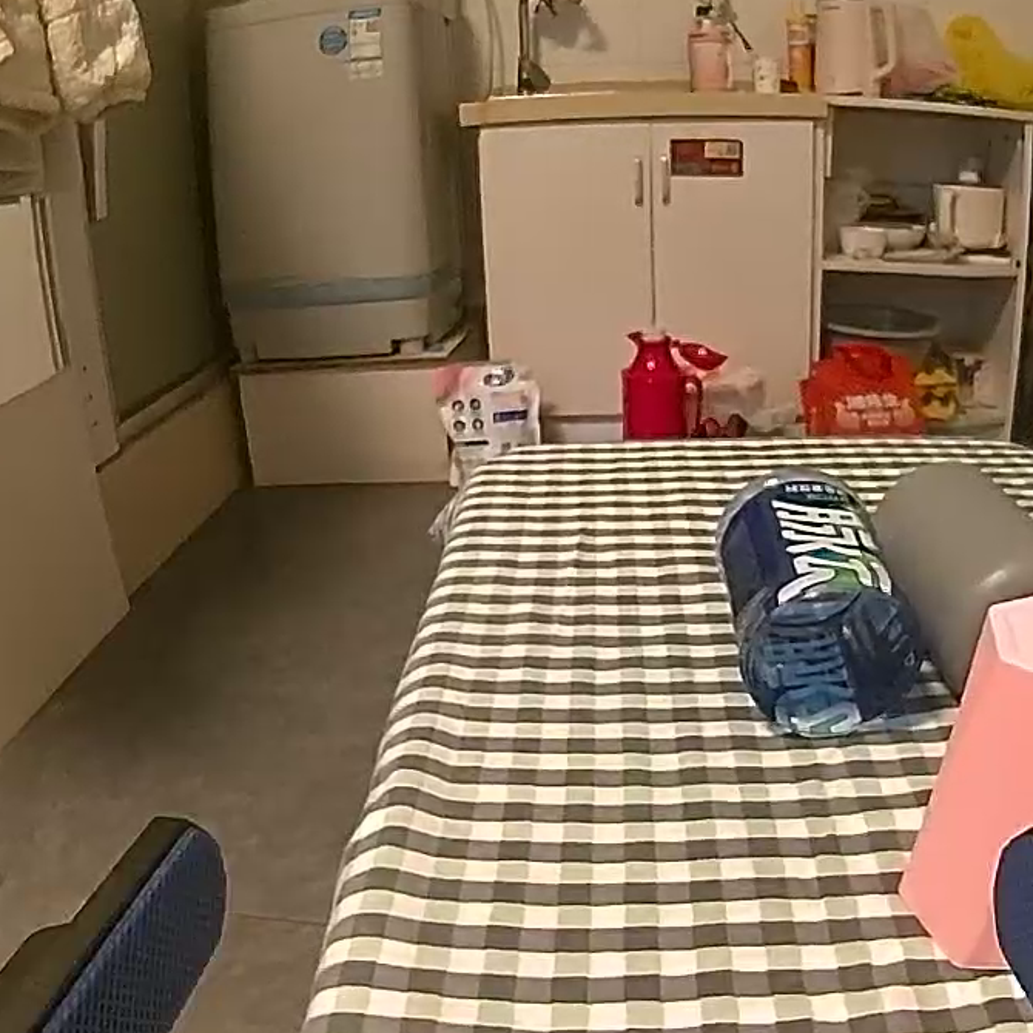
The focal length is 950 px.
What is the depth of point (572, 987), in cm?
24.7
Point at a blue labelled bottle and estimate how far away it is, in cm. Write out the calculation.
Pixel: (825, 635)
Endpoints: (736, 630), (889, 576)
Size in the image = √((889 − 736)² + (630 − 576)²) = 162 px
True size ≈ 5.7 cm
Distance = focal length × true size ÷ size in the image = 950 × 5.7 ÷ 162 = 33.4 cm
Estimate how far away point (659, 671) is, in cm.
39.4
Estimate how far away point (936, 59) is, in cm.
188.6
